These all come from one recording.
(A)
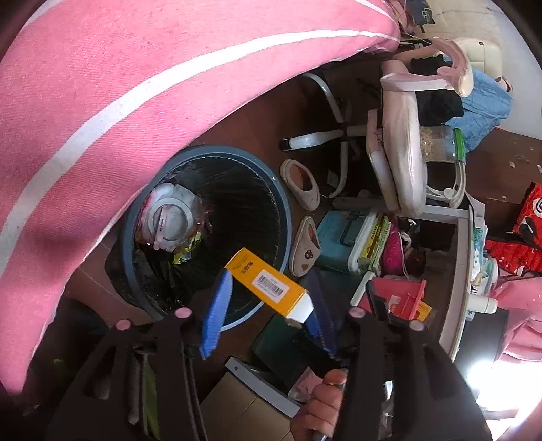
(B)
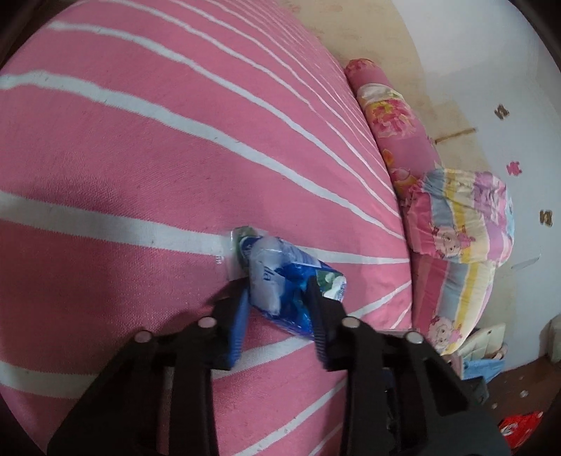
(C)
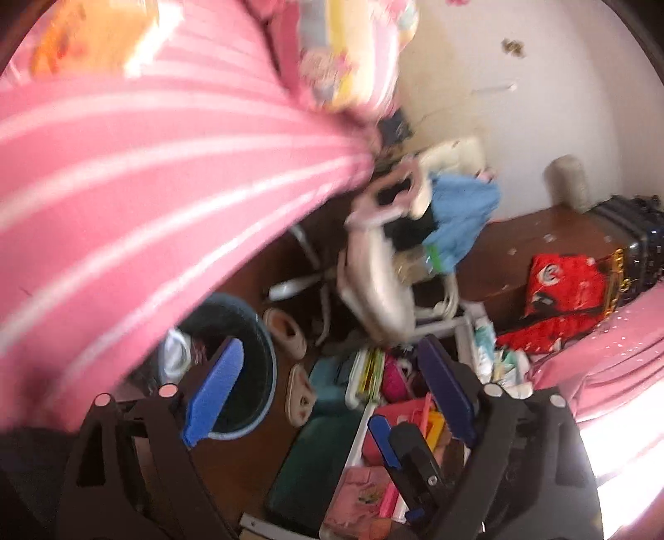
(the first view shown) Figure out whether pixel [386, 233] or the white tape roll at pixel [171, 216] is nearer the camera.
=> white tape roll at pixel [171, 216]
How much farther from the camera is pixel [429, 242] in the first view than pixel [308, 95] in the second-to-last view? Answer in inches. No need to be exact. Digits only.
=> 23
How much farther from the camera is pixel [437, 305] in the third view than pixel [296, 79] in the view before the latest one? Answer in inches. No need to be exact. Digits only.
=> 32
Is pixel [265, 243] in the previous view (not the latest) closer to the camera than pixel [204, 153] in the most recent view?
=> Yes.
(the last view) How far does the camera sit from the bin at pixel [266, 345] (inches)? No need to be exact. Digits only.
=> 20
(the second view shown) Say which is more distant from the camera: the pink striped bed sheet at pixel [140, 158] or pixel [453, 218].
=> pixel [453, 218]
